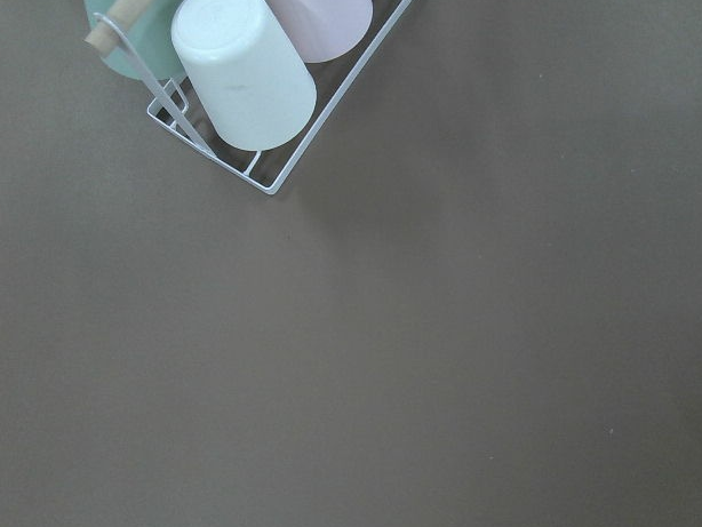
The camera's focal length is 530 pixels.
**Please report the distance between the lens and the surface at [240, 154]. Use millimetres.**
About 448 mm from the camera.

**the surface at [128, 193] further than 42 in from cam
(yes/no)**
No

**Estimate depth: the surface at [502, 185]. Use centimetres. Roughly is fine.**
43 cm from the camera.

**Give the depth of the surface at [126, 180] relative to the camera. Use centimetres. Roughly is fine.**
The depth is 45 cm.

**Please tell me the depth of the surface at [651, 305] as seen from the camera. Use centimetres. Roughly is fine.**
Close to 41 cm.

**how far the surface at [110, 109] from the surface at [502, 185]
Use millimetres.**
343 mm or so.

